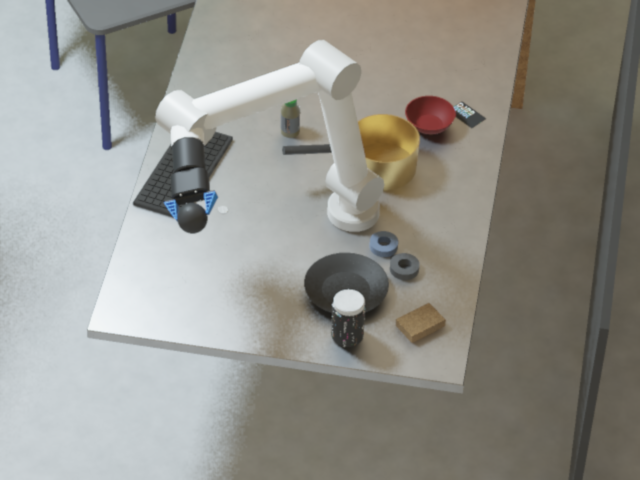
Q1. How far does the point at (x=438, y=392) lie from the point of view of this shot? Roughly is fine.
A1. 570 centimetres

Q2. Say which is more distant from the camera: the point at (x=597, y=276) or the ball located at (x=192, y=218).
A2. The point at (x=597, y=276)

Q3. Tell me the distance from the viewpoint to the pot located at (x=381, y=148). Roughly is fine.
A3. 539 centimetres

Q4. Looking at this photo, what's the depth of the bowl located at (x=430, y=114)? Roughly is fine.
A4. 547 centimetres

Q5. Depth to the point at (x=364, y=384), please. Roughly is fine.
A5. 572 centimetres

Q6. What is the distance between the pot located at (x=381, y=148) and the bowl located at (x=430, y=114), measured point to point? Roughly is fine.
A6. 18 centimetres

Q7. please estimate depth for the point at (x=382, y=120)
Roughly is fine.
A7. 535 centimetres

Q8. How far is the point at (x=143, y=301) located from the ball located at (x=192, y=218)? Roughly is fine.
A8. 39 centimetres

